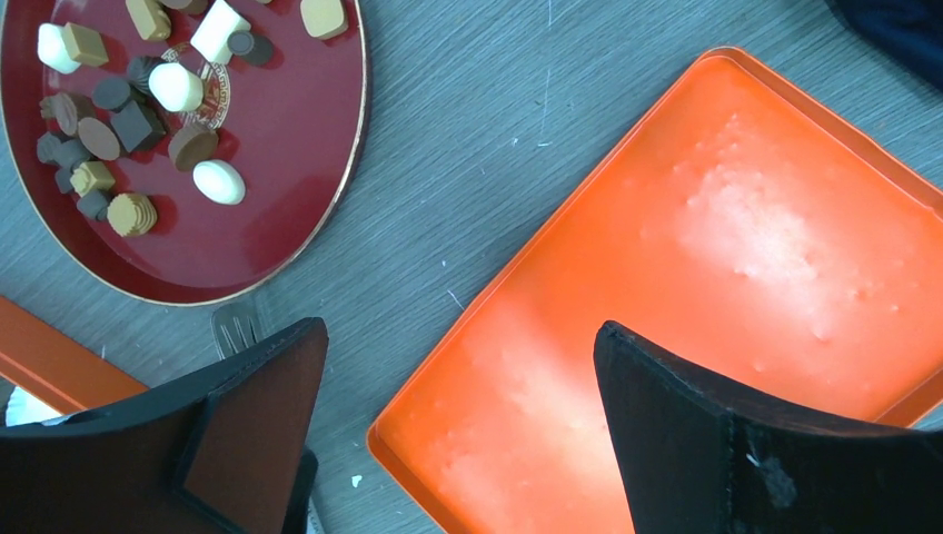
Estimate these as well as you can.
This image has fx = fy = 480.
After a left-right mirror of this image, would the part of the orange box at pixel [744, 236] sit in the right or left half?
Answer:
left
If the robot turned its wrist camera as little as possible so that the red plate at pixel [286, 108] ended up dead centre, would it turn right or left?
Answer:
left
Measuring sideways from the red plate at pixel [286, 108], which edge of the frame, right or left, could a ruler reach in the shortest distance?
Answer:
left
